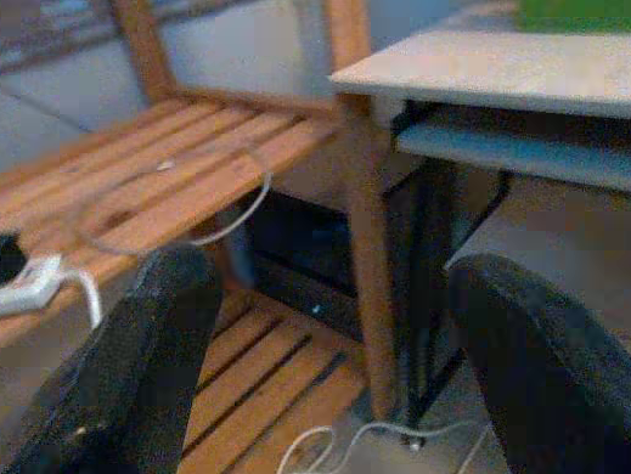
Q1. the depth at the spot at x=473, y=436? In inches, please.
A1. 36.0 in

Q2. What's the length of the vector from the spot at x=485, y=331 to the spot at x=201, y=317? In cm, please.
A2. 5.2 cm

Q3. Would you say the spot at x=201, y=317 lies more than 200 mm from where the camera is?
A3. no

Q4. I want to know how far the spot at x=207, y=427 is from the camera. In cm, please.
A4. 84.9 cm

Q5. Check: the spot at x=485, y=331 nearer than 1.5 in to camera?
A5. no

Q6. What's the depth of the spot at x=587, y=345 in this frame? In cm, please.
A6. 6.9 cm

